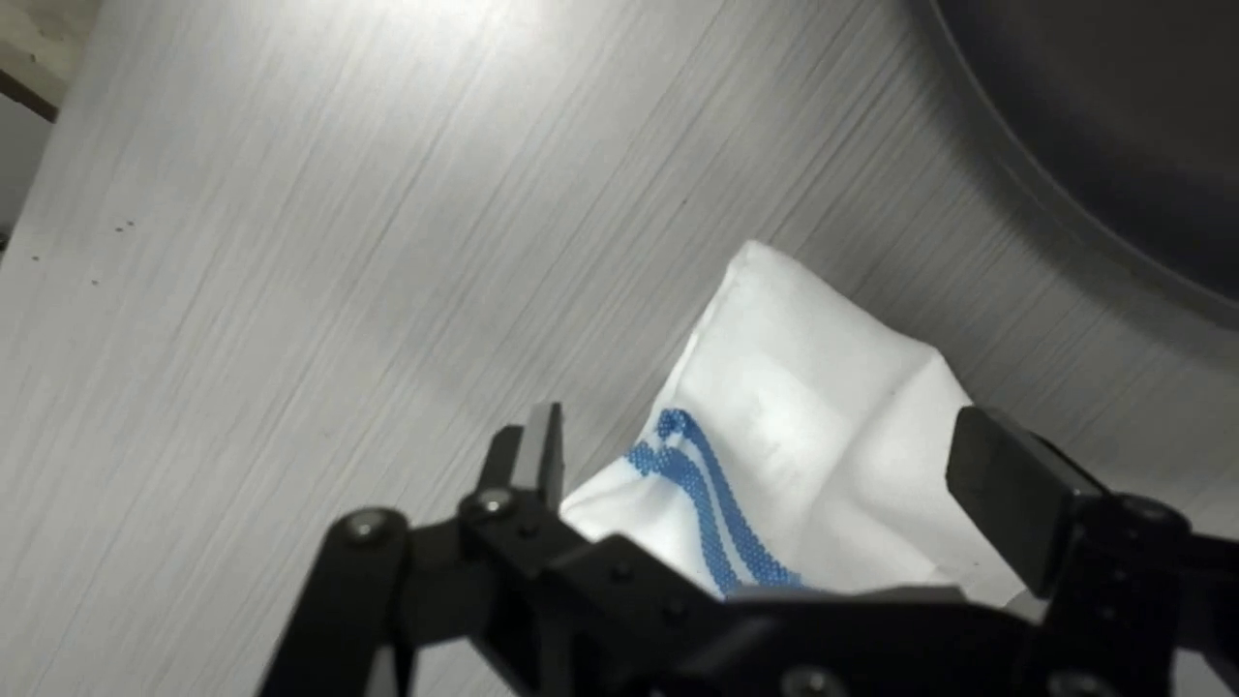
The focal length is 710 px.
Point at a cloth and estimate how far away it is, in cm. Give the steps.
Pixel: (776, 485)
Opposite edges: (665, 383), (1011, 598)
Span in pixels = sqrt((1011 - 665)^2 + (598 - 383)^2) = 407 px
Actual span ≈ 13.7 cm
Distance = focal length * actual span / span in pixels = 710 * 13.7 / 407 = 23.9 cm
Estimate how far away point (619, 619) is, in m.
0.084
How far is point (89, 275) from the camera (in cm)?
24.7
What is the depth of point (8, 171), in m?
0.243
